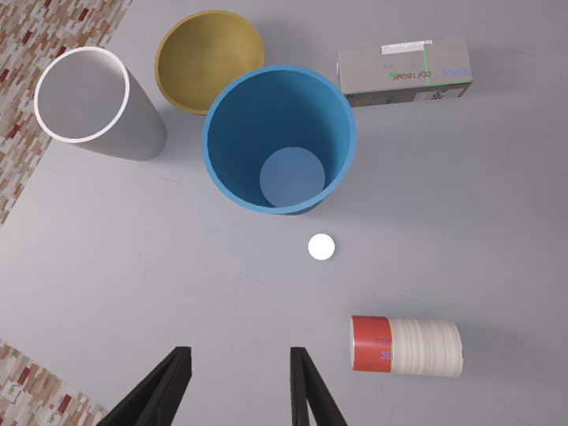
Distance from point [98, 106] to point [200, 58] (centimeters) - 8.7 cm
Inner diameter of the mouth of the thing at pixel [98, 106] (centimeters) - 5.7 cm
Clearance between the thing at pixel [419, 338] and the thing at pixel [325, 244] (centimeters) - 4.2 cm
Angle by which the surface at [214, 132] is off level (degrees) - 82°
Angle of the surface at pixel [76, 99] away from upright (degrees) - 7°
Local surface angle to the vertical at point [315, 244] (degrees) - 90°
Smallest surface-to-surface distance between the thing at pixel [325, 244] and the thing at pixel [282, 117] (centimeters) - 1.8 cm
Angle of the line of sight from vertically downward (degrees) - 11°
